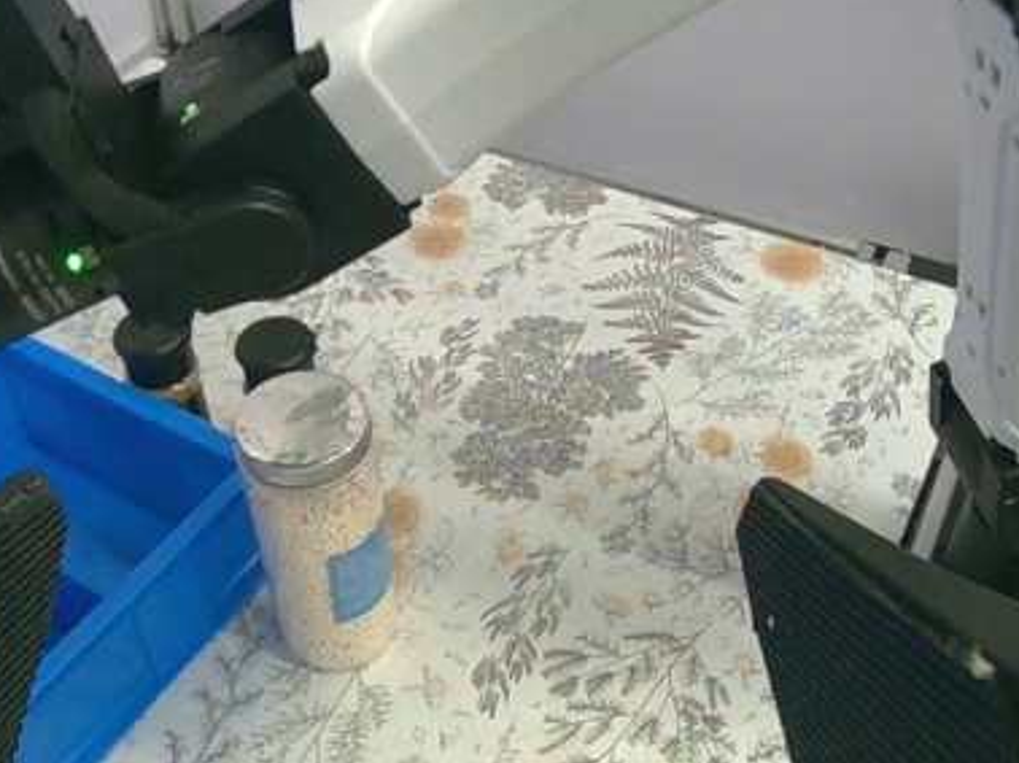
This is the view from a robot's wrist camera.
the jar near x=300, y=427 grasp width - 0.053 metres
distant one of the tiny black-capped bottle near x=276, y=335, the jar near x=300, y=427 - The tiny black-capped bottle
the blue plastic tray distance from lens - 0.667 metres
